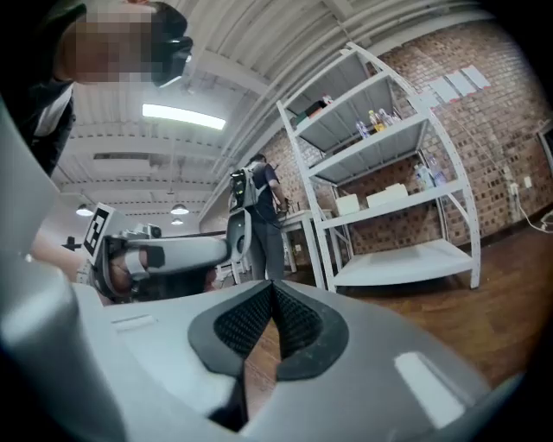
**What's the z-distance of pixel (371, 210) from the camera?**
about 62.7 cm

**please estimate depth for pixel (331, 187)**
about 130.0 cm

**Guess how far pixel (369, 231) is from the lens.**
about 108.1 cm

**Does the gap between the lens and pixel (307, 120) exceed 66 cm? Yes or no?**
yes

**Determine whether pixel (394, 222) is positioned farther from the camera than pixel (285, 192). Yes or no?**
no

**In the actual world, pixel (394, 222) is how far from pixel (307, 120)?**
about 112.4 cm

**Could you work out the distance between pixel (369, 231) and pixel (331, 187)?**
about 58.3 cm

